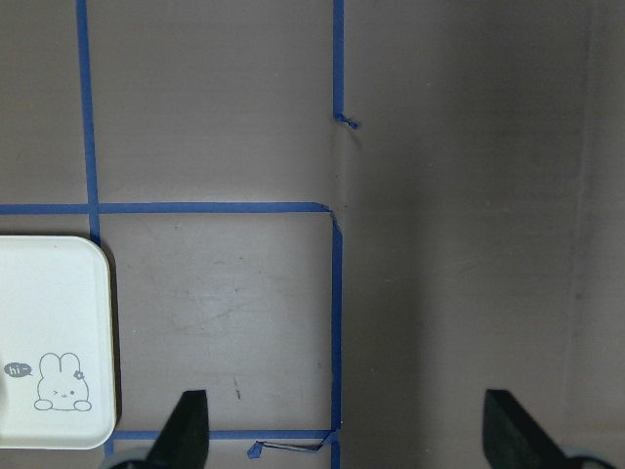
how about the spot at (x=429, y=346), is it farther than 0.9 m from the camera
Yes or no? no
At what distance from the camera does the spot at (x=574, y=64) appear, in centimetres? 43.1 cm
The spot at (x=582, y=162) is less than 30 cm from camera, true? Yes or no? no
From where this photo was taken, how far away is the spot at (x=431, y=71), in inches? 17.0 in
